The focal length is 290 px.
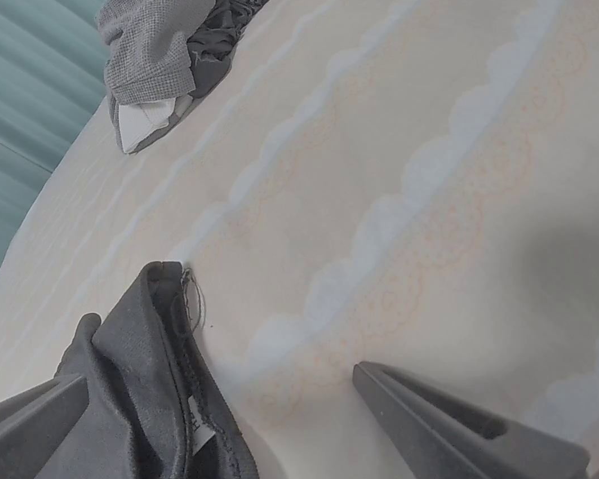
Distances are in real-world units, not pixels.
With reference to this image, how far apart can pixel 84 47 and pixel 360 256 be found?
1.584 meters

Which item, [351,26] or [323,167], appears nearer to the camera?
[323,167]

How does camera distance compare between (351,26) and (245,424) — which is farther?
(351,26)

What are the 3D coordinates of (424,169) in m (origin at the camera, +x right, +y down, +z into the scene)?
(0.044, -0.024, 0.102)

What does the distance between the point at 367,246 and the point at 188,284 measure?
0.089 m

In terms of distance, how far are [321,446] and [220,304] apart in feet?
0.230

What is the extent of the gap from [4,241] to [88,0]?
1559 millimetres

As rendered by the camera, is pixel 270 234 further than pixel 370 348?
Yes

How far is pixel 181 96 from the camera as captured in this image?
0.753 feet

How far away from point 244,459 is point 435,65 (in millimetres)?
169

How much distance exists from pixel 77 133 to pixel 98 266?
1.485 metres

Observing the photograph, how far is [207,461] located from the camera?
83 mm

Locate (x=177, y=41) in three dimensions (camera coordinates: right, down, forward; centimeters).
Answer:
(-9.6, -17.4, 20.8)

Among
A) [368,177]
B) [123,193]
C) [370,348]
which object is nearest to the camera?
[370,348]

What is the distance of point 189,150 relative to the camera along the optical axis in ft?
0.668

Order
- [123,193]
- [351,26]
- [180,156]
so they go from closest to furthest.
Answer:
[351,26], [180,156], [123,193]

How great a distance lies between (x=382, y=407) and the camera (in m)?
0.074

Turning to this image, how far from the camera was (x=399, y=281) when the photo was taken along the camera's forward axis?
91 mm

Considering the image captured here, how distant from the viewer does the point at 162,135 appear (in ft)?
0.834

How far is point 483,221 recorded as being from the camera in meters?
0.085

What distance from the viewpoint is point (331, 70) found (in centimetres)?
15.3

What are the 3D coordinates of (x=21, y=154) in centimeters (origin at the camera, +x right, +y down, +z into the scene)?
(-144.8, -46.7, 105.5)

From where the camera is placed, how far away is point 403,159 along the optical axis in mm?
107
